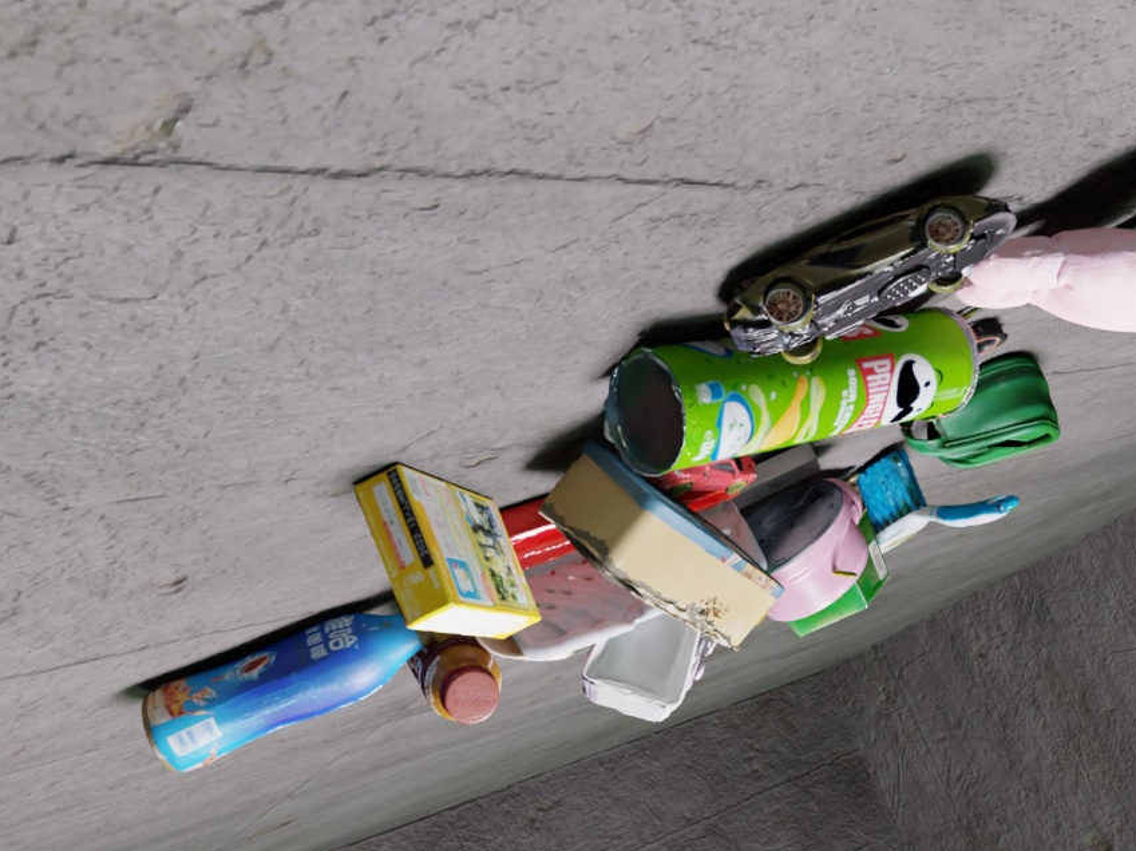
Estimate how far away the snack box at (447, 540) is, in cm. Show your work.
Edge pixels: (409, 466), (479, 638)
Real span ≈ 10.9 cm
Span in pixels = sqrt((479 - 409)^2 + (638 - 466)^2) = 186 px
Focal length ≈ 1230 px
Distance = focal length * real span / span in pixels = 1230 * 10.9 / 186 = 72.1 cm
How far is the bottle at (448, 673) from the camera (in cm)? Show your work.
Edge pixels: (408, 665), (499, 666)
Real span ≈ 6.9 cm
Span in pixels = sqrt((499 - 408)^2 + (666 - 665)^2) = 91 px
Distance = focal length * real span / span in pixels = 1230 * 6.9 / 91 = 93.3 cm
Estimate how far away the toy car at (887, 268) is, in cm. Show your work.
Edge pixels: (733, 343), (1007, 205)
Real span ≈ 15.8 cm
Span in pixels = sqrt((1007 - 733)^2 + (343 - 205)^2) = 307 px
Distance = focal length * real span / span in pixels = 1230 * 15.8 / 307 = 63.3 cm
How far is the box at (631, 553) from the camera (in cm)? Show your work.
Edge pixels: (482, 642), (779, 590)
Real span ≈ 21.6 cm
Span in pixels = sqrt((779 - 482)^2 + (642 - 590)^2) = 302 px
Distance = focal length * real span / span in pixels = 1230 * 21.6 / 302 = 88.0 cm
